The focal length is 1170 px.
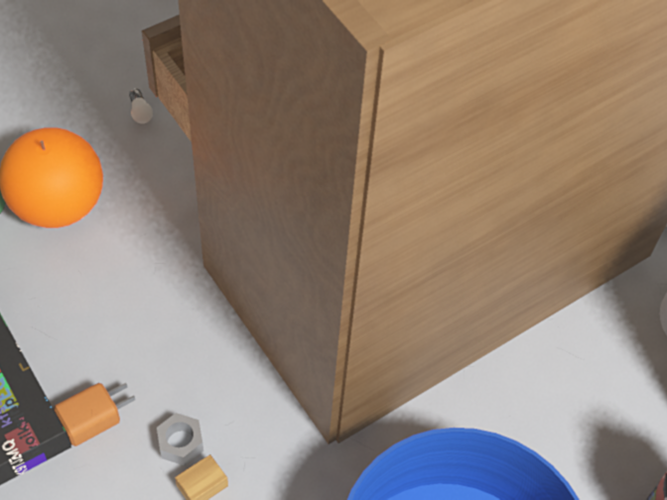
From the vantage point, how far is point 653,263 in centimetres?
100.4

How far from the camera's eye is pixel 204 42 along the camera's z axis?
0.715m

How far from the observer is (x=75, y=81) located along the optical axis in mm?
1085

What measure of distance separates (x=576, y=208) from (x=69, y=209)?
408mm

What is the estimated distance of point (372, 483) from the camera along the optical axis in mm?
817

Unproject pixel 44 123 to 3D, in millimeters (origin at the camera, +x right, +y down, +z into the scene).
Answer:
(-261, -114, 1057)

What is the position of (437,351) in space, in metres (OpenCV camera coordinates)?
(0.078, 0.076, 0.874)

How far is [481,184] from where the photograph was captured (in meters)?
0.696

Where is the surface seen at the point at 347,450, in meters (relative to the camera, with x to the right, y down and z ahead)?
(0.011, 0.154, 0.898)

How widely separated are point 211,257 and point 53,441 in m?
0.191

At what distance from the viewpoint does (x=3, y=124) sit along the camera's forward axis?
105.4cm

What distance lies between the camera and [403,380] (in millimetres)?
878

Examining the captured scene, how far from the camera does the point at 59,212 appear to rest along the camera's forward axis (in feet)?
3.119

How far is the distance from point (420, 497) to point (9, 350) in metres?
0.332

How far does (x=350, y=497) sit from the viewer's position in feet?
2.554
